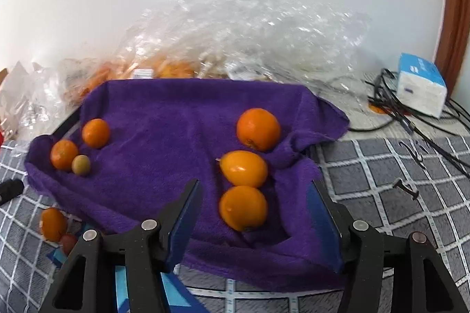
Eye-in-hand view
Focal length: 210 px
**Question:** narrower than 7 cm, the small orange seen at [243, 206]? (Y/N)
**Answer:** Y.

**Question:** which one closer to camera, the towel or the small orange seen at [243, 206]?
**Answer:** The small orange.

